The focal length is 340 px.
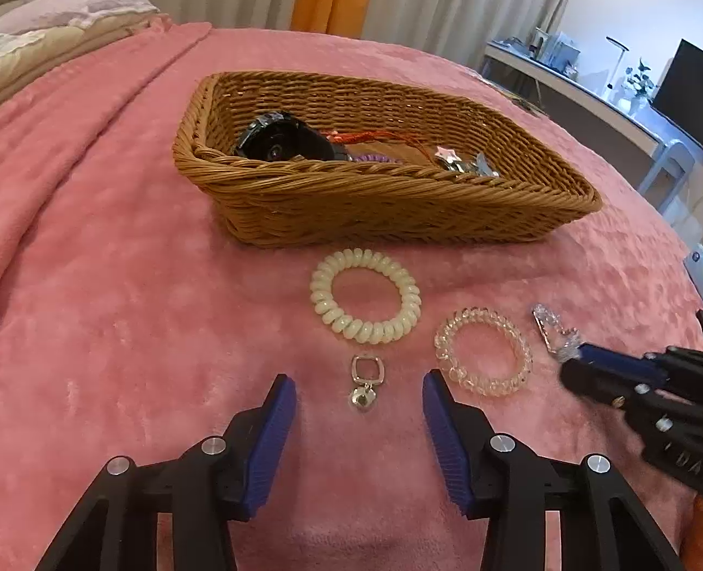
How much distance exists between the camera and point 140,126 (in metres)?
0.251

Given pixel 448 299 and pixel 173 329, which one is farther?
pixel 448 299

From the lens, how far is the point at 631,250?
30.5 centimetres

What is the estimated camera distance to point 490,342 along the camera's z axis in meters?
0.159

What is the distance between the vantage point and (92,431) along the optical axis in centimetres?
8.8

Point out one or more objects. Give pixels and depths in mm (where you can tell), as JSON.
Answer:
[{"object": "small metal charm", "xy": [365, 386], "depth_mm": 133}, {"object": "wicker basket", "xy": [387, 205]}, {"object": "clear spiral tie", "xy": [483, 353]}, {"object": "cream spiral hair tie", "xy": [365, 294]}]

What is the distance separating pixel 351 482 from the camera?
0.104 meters

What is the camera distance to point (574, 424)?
13.3 centimetres

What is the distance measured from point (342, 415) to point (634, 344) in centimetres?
23.2

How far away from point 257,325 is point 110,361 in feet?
0.222

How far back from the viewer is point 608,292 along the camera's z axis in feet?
0.730

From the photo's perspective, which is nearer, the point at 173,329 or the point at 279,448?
the point at 279,448

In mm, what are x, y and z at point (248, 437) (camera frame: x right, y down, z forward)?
(-28, 40, 79)

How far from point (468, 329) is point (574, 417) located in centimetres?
7.7

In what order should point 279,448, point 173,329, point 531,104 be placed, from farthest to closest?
point 531,104, point 173,329, point 279,448

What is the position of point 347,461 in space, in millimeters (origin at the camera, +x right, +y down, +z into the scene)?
(-2, 63, 109)

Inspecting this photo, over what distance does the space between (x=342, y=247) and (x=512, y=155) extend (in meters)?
0.213

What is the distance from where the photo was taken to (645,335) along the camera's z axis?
20.0 cm
